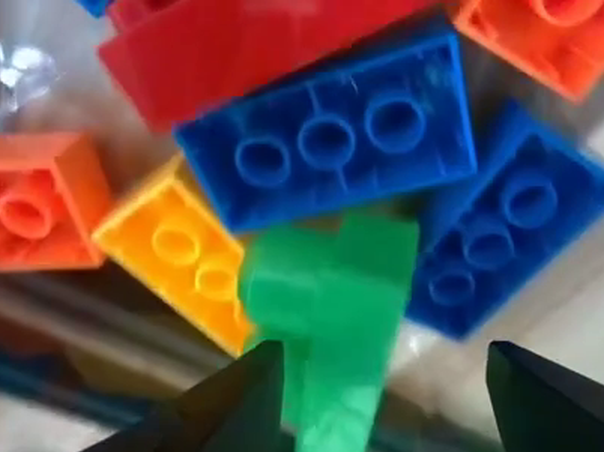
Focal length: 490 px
Relative to the green block at column 325, row 280, the orange brick at column 20, row 182 is on the left in the image.
To reach the blue brick at column 347, row 137, the orange brick at column 20, row 182 would have to move horizontally in the image, toward the right.
Vertical direction of the green block at column 325, row 280 from the orange brick at column 20, row 182 in the frame: down
